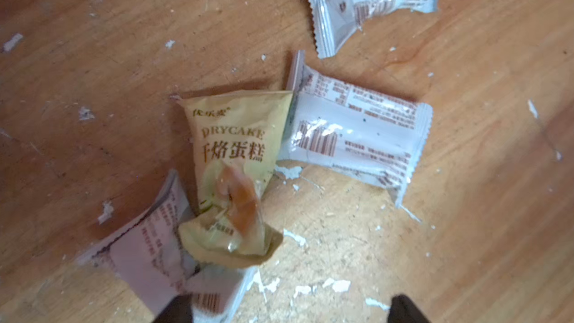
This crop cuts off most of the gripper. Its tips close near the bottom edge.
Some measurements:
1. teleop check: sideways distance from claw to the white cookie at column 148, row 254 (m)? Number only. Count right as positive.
-0.062
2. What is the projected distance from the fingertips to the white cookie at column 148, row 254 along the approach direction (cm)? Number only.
3.8
